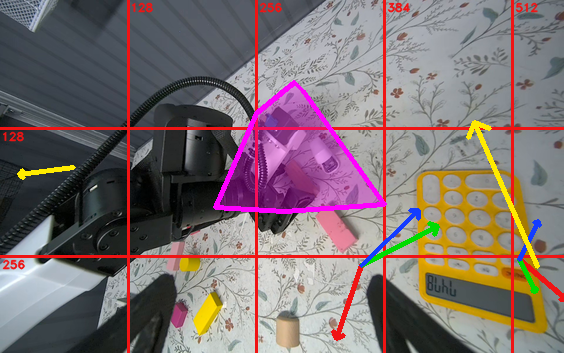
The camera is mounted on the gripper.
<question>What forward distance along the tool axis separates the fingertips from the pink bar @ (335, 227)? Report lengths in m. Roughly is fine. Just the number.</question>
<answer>0.16</answer>
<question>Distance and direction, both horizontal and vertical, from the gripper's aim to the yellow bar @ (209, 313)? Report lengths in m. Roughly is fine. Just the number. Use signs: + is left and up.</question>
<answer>+0.11, -0.29</answer>
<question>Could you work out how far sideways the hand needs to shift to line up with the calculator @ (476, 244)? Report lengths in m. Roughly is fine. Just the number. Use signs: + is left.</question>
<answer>-0.21</answer>
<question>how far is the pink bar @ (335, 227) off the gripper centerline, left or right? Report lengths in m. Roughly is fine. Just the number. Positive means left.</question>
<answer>-0.09</answer>
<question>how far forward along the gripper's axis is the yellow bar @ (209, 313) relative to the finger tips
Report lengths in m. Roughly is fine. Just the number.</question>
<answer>0.15</answer>
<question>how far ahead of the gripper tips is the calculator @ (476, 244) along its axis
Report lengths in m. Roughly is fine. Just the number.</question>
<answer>0.09</answer>
